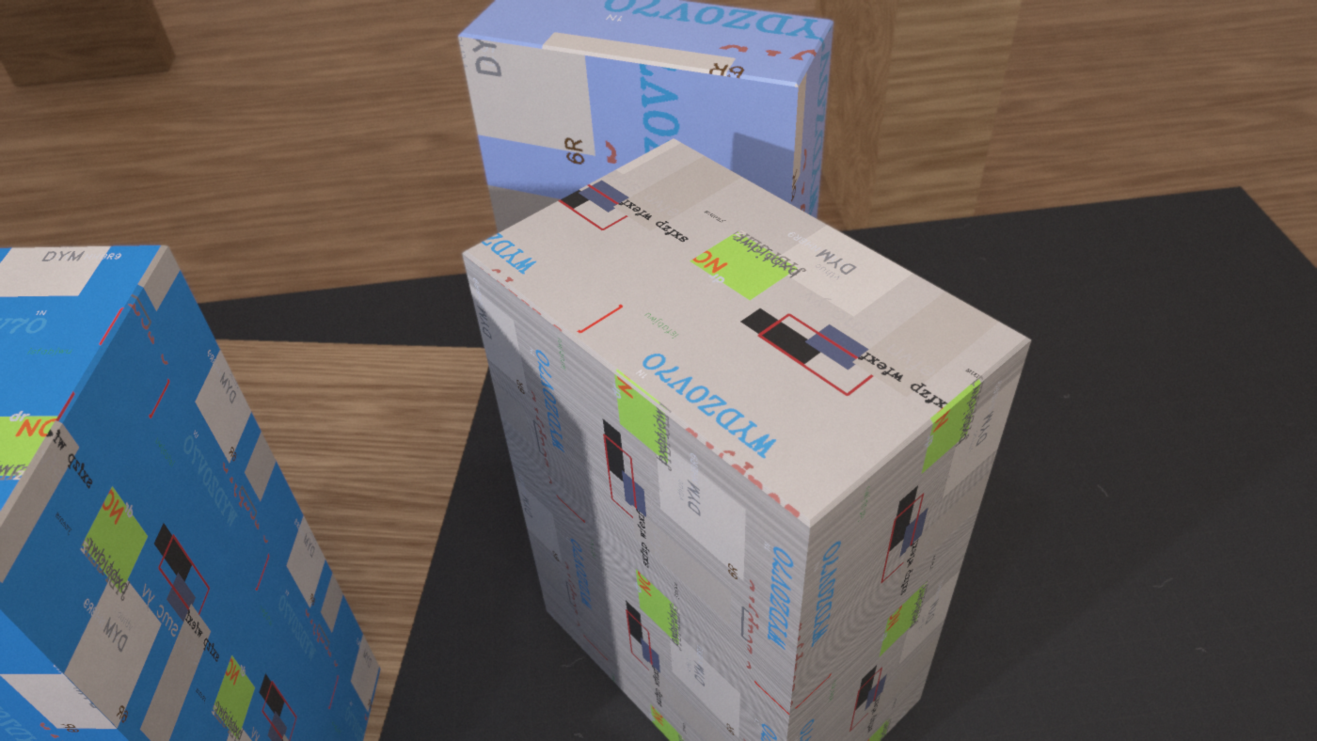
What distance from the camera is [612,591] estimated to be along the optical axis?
27.1 centimetres

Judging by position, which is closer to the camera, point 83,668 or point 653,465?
point 83,668

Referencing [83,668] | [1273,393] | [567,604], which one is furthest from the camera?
[1273,393]

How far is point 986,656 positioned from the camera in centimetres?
32.0

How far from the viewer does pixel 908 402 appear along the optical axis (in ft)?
0.617

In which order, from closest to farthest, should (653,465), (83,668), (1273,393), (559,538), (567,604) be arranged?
1. (83,668)
2. (653,465)
3. (559,538)
4. (567,604)
5. (1273,393)

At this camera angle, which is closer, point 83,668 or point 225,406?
point 83,668

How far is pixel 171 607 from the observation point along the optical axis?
0.200m

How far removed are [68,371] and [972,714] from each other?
263 mm

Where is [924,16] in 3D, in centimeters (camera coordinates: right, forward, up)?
(31.9, 119.0, 42.5)

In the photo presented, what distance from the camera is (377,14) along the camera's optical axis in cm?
212.6

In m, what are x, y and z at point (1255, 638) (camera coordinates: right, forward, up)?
(0.192, 0.320, -0.087)

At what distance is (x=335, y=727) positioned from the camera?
285mm

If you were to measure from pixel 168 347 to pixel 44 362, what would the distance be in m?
0.026

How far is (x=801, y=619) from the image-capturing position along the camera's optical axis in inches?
7.56

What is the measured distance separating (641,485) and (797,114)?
0.111 meters

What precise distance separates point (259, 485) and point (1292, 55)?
213.2cm

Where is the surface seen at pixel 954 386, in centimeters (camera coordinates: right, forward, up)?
(5.7, 19.0, -0.3)

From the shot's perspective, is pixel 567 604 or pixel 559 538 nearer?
pixel 559 538

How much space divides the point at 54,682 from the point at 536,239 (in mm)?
127

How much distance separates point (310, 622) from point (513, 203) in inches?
5.58

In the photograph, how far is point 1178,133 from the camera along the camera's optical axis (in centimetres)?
168.0

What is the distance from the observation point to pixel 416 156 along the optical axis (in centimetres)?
173.3
